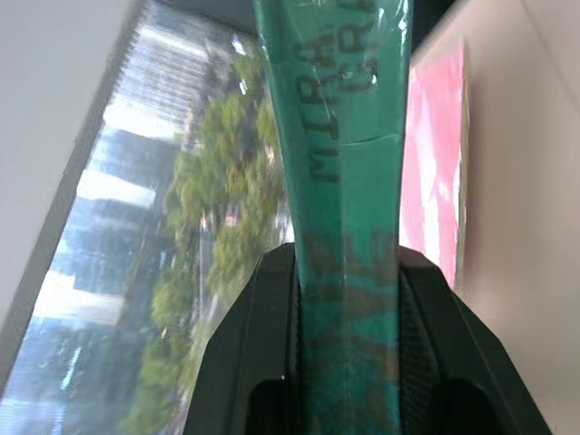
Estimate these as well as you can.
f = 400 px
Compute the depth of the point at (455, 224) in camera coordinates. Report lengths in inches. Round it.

Around 13 in.

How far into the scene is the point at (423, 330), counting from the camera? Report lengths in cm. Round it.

Around 6 cm.

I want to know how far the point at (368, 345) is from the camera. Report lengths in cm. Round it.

Around 7 cm.

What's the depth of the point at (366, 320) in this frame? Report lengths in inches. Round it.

Around 3 in.

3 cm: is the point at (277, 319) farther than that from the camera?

Yes.

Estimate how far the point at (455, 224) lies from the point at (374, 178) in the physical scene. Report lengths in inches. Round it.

Around 12 in.

